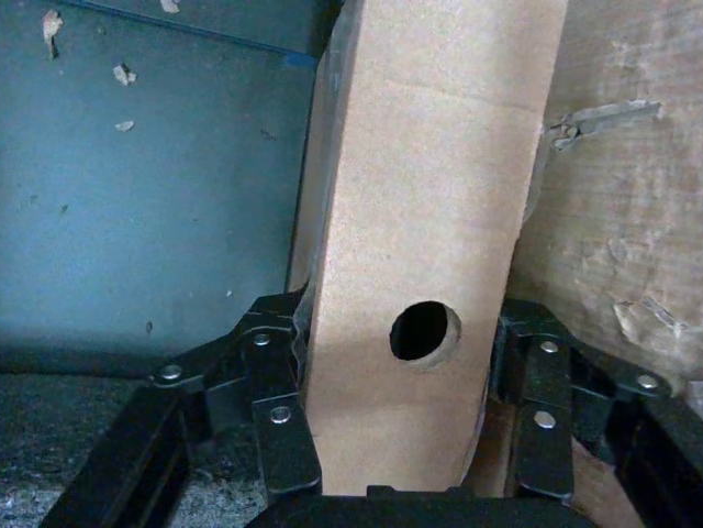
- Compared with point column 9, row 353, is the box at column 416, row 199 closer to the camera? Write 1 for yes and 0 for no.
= 1
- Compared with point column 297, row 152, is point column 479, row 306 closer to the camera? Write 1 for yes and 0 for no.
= 1
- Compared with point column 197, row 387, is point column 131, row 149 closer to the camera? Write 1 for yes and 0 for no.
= 0
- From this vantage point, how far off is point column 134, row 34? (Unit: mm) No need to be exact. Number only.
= 235
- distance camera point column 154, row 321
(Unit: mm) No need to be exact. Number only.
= 268
